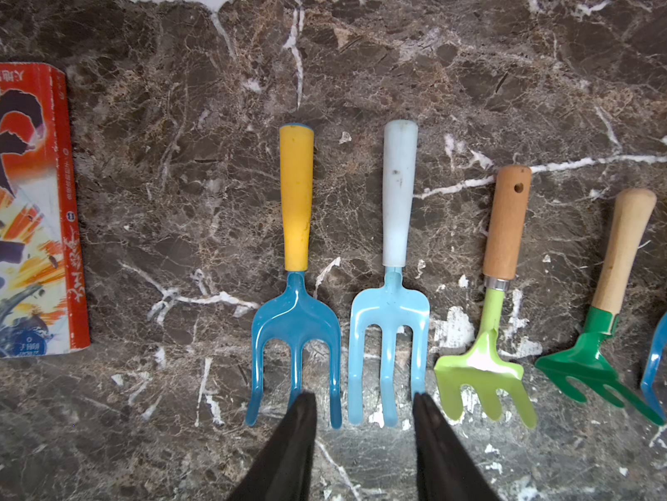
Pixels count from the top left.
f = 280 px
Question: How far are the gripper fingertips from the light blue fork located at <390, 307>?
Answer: My estimate: 13 cm.

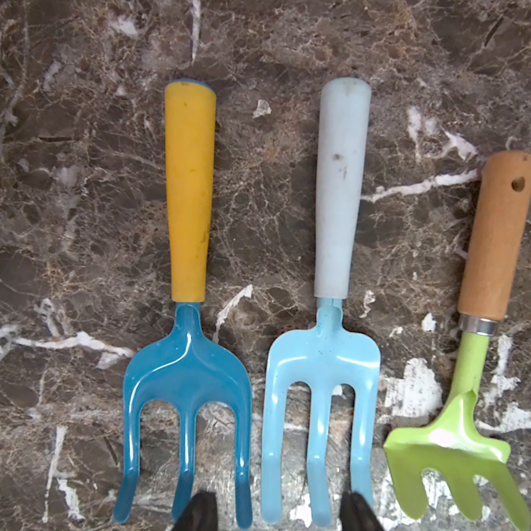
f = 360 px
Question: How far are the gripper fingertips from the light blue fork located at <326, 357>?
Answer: My estimate: 11 cm.

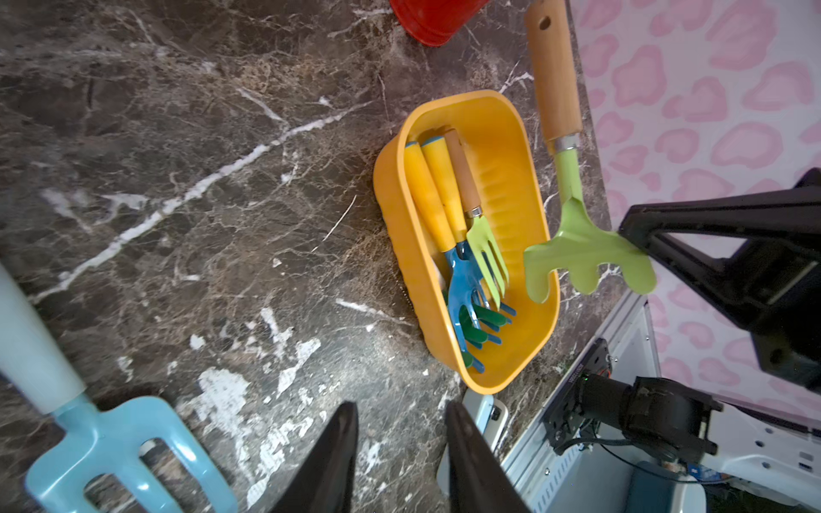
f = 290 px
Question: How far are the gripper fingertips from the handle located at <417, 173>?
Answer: My estimate: 21 cm.

